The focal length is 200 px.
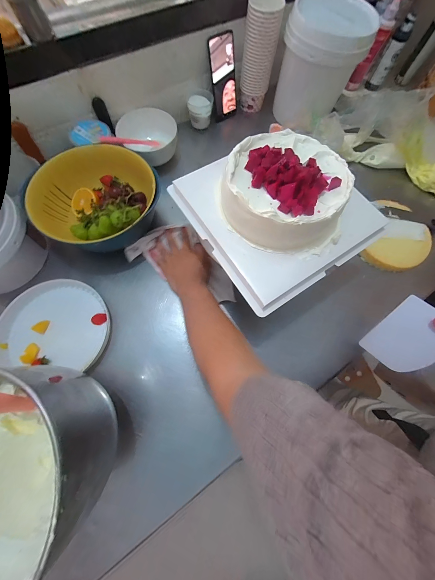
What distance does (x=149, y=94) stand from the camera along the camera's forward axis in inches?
20.58

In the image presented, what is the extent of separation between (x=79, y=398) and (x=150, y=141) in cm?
59.3

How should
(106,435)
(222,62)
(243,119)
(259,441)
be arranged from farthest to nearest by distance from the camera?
(243,119) > (222,62) > (106,435) > (259,441)

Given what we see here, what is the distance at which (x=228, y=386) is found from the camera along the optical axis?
0.754 feet

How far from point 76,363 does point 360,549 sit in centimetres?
43.5

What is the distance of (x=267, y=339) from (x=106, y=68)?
26.70 inches

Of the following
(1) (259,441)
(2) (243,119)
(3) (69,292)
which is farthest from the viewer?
(2) (243,119)

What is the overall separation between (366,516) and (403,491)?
0.026 metres

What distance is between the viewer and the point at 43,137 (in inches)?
18.39

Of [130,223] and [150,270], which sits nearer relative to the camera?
[130,223]

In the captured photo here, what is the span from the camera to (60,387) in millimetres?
275

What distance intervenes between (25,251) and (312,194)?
0.557m

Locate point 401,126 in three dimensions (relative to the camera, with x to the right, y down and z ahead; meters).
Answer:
(0.465, -0.414, 0.514)

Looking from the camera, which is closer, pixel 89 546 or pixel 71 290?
pixel 89 546

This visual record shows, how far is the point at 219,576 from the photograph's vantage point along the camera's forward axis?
0.832m

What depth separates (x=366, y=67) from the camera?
63.0 centimetres

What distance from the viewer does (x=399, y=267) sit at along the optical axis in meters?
0.467

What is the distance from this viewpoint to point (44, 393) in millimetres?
255

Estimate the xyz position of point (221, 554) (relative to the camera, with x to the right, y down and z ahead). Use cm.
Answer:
(1.9, 115.3, 88.8)

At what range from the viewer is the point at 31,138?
45.8 cm

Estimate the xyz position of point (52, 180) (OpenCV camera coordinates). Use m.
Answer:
(-0.362, -0.241, 0.447)

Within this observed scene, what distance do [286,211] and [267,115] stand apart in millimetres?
599

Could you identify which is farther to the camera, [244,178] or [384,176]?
[384,176]
